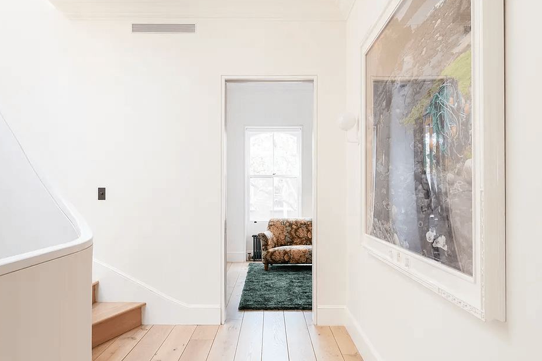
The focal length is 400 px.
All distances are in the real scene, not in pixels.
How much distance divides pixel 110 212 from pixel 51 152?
28.6 inches

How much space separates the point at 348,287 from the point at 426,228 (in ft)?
5.93

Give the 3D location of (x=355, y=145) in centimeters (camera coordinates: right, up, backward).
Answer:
(65, 27, -305)

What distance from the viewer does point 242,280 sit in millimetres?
4978

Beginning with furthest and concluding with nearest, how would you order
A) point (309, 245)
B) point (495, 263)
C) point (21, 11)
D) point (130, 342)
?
point (309, 245)
point (21, 11)
point (130, 342)
point (495, 263)

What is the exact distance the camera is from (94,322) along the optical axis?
9.17 feet

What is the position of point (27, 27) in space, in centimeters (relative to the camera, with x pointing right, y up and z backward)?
(-206, 130, -342)

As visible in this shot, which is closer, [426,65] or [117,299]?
[426,65]

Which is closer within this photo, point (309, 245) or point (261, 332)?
point (261, 332)

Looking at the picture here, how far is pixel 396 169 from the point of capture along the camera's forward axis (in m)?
1.94

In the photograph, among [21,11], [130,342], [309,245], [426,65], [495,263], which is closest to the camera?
[495,263]

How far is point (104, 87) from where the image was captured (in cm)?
337

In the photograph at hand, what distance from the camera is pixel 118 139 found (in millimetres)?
3362

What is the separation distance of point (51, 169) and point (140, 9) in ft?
5.05

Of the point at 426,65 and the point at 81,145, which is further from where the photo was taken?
the point at 81,145

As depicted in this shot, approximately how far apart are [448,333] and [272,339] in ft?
5.96

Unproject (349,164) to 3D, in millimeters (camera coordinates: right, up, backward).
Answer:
(633, 126, -3204)

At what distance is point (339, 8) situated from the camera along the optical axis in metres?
3.34

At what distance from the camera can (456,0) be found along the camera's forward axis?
129 cm

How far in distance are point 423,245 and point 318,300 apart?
1.94m

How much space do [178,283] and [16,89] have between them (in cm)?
214

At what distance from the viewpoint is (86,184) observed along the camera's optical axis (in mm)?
3348

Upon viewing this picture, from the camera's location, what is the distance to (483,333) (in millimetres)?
1150
